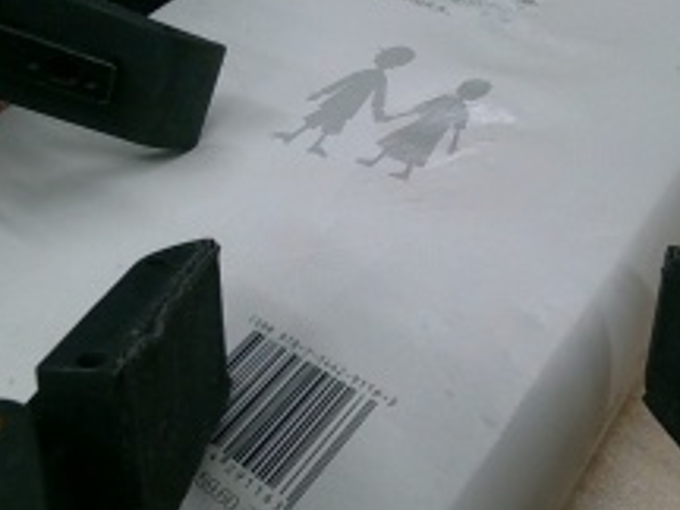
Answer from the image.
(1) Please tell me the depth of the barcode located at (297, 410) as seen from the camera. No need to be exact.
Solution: 9 cm.
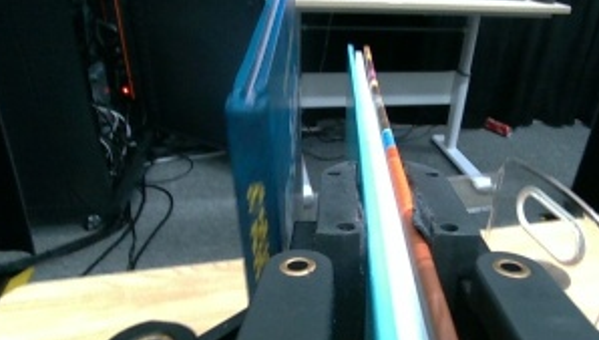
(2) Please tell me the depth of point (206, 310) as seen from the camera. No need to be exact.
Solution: 42 cm.
